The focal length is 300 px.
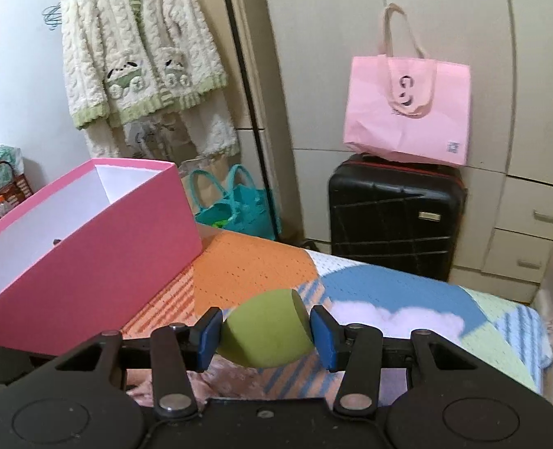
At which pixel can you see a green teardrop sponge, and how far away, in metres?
[266, 336], 0.125 metres

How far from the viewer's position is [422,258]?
0.727 m

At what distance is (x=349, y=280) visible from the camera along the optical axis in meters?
0.276

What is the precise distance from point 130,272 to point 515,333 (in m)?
0.351

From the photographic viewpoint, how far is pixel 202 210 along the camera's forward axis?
109.0 centimetres

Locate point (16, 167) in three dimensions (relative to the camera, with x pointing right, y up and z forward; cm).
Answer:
(-113.8, 27.9, 96.3)

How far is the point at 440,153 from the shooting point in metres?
0.643

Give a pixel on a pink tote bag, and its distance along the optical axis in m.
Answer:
[408, 113], 0.667 m

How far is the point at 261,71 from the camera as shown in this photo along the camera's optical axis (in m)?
1.074

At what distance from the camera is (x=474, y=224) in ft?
2.767

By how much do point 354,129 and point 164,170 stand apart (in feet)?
1.951

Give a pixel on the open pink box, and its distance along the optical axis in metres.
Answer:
[78, 248], 0.209 metres

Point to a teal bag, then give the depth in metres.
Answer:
[237, 207], 1.023 metres

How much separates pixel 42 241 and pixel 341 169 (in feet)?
2.297

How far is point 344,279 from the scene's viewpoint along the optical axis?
0.278 m

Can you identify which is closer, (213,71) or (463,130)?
(463,130)

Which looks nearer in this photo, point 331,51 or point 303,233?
point 331,51

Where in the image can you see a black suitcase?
(395, 215)

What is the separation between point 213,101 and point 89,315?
107.0 cm

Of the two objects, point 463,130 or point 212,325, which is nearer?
point 212,325

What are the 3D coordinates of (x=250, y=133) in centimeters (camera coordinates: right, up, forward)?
(-10.6, 38.1, 124.1)

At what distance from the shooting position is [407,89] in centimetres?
65.9
